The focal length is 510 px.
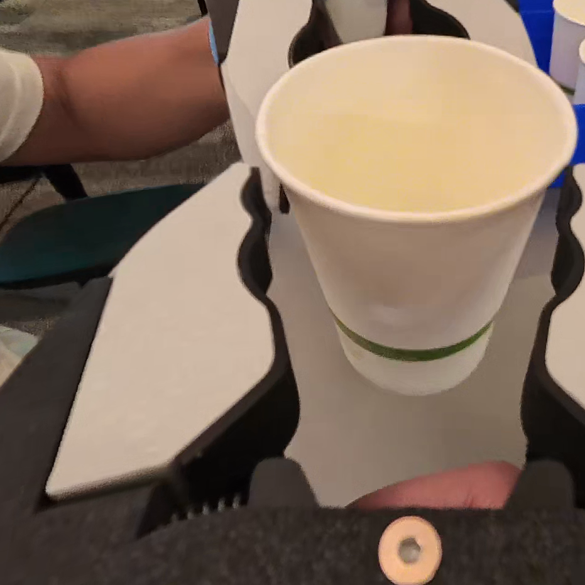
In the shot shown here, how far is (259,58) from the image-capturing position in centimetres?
16.9

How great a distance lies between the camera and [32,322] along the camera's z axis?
1389 millimetres

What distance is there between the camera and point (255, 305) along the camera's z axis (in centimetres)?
8.7

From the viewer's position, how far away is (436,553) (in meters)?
0.053

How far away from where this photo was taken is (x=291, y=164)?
147 mm

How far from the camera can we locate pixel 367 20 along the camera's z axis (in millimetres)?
200

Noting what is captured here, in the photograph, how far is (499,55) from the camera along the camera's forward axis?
137 millimetres

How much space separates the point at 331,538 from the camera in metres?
0.056

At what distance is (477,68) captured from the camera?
0.144m
